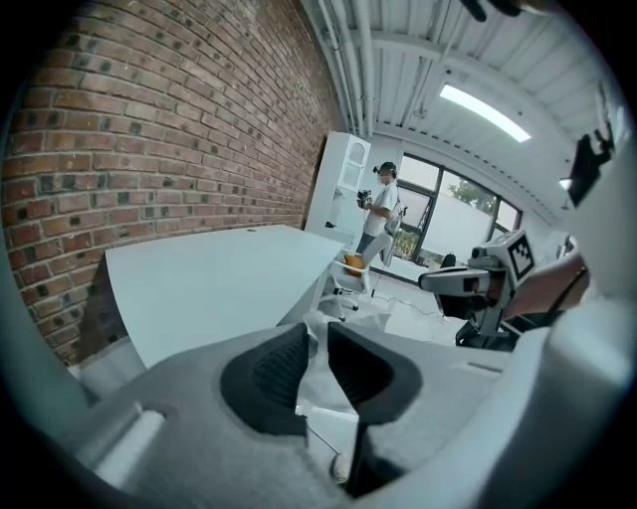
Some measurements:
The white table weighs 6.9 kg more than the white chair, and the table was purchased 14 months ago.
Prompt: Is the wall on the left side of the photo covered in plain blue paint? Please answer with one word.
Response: No

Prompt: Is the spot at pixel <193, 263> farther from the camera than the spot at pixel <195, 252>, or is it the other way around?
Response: Of the spot at pixel <193, 263> and the spot at pixel <195, 252>, the camera is farther from the spot at pixel <195, 252>.

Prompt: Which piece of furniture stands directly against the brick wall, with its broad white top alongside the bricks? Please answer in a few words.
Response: A white table

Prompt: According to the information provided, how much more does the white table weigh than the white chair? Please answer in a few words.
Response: 6.9 kg more

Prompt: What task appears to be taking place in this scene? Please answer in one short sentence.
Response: A person wearing a cap appears to be operating a handheld device while standing in the room.

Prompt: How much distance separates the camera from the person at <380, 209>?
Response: The camera is separated from the person at <380, 209> by 1.56 metres.

